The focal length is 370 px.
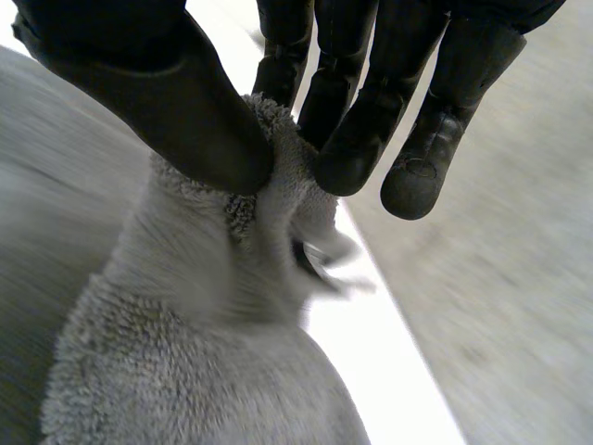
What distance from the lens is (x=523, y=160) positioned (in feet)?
1.736

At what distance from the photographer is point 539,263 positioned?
514 mm

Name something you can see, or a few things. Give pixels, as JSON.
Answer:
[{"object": "towel", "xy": [205, 316]}]

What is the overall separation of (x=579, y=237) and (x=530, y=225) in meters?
0.058

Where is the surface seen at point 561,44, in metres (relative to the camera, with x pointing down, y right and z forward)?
(-0.246, 0.377, 0.508)

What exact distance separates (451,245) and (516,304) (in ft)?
0.401

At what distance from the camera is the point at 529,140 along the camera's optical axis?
0.526 metres

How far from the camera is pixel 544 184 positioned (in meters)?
0.514

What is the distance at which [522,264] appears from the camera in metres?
0.526

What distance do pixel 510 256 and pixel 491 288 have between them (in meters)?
0.056

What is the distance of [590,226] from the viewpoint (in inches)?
19.05

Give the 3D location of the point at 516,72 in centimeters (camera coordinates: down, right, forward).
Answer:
(-21.8, 33.2, 53.7)

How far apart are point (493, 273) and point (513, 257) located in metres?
0.036

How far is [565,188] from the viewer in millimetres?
501

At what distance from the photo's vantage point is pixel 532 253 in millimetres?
519
